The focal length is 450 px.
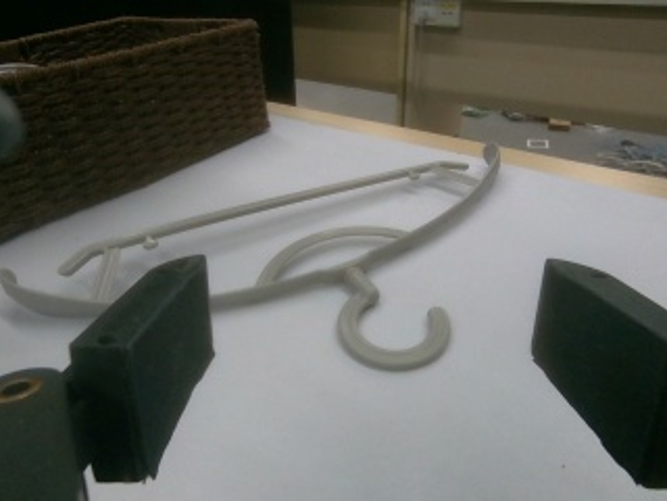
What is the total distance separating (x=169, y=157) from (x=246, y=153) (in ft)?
0.28

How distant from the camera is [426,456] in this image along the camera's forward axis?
202 millimetres

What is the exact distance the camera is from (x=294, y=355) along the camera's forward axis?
0.25m

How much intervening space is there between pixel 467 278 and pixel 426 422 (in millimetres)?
119

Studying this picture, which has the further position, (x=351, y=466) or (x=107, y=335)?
(x=351, y=466)

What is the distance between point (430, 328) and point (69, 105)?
1.122 feet

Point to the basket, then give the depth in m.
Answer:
(86,115), 0.388 m

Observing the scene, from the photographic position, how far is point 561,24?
137.6 cm

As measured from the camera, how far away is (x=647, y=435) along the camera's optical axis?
0.07m

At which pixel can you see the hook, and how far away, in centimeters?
(399,360), 24.4 centimeters

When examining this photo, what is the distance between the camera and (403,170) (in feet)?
1.37

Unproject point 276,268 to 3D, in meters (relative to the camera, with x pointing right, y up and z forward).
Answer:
(-0.040, -0.012, 0.317)

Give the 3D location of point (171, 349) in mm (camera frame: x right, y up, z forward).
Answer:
(-28, -17, 79)

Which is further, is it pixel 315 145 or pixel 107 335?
pixel 315 145

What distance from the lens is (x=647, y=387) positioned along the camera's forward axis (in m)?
0.07

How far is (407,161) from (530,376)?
0.924ft

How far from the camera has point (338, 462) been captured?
20.1cm

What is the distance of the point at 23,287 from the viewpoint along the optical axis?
319 millimetres

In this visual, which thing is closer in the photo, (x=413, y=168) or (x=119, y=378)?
(x=119, y=378)
